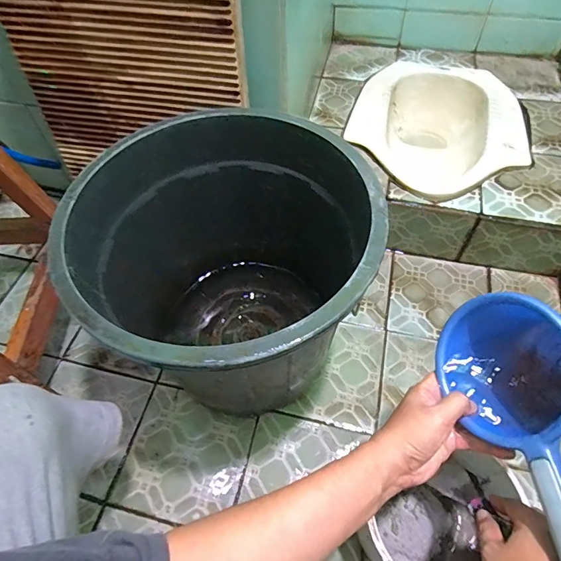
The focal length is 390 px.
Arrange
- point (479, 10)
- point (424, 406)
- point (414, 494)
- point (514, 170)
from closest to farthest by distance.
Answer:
point (424, 406)
point (414, 494)
point (514, 170)
point (479, 10)

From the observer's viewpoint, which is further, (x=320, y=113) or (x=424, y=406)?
(x=320, y=113)

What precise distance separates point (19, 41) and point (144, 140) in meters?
0.284

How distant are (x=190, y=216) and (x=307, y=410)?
15.69 inches

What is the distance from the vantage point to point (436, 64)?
41.24 inches

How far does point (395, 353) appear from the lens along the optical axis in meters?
0.742

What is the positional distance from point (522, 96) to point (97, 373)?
3.771ft

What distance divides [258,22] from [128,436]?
697 mm

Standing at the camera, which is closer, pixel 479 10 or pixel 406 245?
pixel 406 245

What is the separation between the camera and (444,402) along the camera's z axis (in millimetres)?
398

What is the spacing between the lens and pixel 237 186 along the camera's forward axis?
0.703 meters

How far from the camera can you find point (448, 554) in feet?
1.776

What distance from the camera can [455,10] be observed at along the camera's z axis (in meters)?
1.030

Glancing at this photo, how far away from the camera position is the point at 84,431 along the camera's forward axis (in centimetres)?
40.9

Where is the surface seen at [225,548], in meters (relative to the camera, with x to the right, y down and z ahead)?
(-0.044, 0.212, 0.308)

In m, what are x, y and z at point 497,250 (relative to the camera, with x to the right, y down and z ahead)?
(0.442, -0.060, 0.798)

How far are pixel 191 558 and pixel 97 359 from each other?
0.557 meters

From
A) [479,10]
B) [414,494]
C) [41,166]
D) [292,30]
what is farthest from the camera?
[479,10]

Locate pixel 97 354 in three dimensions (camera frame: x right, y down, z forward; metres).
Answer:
(-0.363, 0.147, 0.776)

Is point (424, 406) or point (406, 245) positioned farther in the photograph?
point (406, 245)

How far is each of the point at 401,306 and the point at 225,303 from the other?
0.355 meters

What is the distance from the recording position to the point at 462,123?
105.0 cm

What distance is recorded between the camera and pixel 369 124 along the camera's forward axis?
90.4 centimetres
